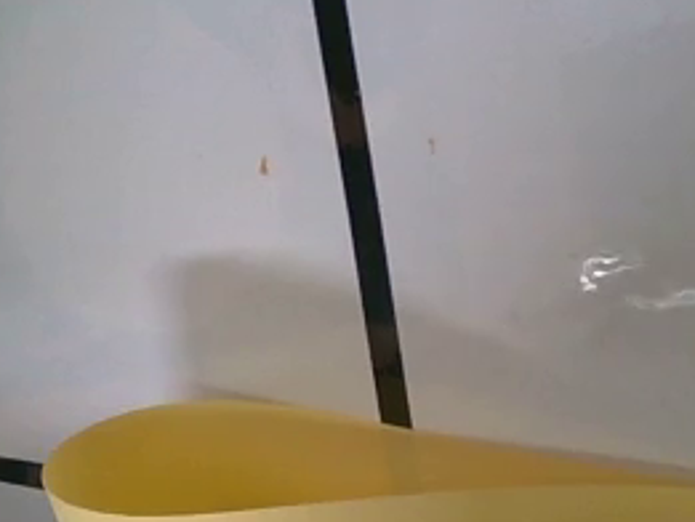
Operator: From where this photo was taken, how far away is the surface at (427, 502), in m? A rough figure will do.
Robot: About 0.08 m.
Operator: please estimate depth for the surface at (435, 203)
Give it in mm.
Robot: About 84 mm.
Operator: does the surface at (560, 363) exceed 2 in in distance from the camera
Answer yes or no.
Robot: Yes.
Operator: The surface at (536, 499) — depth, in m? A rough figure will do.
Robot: About 0.08 m.
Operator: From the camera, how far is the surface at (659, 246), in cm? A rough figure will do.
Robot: About 7 cm.
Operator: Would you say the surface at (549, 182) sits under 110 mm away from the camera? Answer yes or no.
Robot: Yes.
